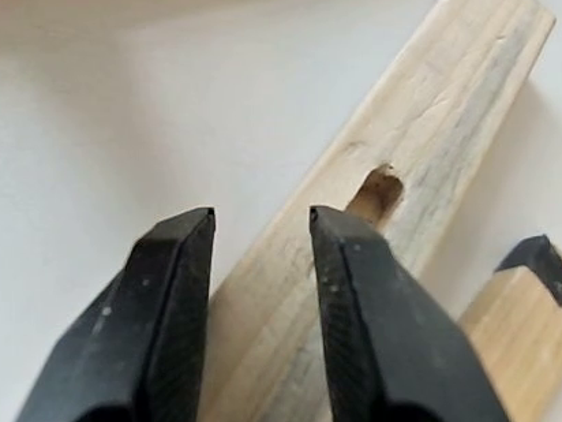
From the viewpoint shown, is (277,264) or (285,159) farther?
(285,159)

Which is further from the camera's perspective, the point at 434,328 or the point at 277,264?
the point at 277,264

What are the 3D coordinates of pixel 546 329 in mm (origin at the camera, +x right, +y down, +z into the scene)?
(74, 33, 118)

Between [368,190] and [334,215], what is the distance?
0.037 metres

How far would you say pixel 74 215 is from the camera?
0.108 m

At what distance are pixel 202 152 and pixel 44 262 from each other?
51 millimetres

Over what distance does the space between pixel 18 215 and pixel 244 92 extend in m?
0.073

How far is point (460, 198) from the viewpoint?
11.9cm

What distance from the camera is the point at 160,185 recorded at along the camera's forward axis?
117mm

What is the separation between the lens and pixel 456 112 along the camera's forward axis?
0.420ft

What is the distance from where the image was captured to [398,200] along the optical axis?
0.378 ft

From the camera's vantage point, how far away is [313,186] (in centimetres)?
11.0

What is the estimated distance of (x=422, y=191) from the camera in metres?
0.117

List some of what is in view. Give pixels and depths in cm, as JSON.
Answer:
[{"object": "holed slat", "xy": [449, 103], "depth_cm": 12.9}]

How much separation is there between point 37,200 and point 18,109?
0.027 m

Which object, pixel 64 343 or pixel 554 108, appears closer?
pixel 64 343

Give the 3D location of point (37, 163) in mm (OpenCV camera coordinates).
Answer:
(-65, -13, 109)

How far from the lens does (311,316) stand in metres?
0.098
